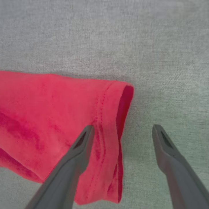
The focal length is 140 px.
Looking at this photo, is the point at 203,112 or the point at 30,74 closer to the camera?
the point at 203,112

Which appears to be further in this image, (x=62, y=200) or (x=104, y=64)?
(x=104, y=64)

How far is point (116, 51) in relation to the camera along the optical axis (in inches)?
5.60

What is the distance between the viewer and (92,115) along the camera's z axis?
11.5cm

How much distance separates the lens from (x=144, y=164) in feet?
0.43

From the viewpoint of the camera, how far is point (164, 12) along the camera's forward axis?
0.13 m

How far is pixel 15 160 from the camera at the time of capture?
0.16 meters

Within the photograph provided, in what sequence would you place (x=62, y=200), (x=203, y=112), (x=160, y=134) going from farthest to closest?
1. (x=203, y=112)
2. (x=160, y=134)
3. (x=62, y=200)

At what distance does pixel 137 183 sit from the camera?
0.439ft

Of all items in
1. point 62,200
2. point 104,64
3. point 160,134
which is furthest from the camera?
point 104,64

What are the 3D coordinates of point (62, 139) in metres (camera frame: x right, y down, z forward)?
(-0.039, 0.033, 0.140)

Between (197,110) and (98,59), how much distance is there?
0.340ft

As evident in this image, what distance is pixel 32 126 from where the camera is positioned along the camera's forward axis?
157 mm

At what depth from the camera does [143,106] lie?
5.16 inches

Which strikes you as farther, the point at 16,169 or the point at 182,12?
the point at 16,169

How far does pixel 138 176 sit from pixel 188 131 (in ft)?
0.21

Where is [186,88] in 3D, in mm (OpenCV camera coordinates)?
(72, -14, 120)

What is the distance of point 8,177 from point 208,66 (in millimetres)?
263

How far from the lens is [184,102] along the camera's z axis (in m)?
0.12

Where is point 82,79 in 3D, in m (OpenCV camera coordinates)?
(-0.019, -0.022, 0.135)

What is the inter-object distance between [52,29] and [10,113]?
103 millimetres

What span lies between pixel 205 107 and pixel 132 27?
0.10 m

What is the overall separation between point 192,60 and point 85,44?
0.10 meters
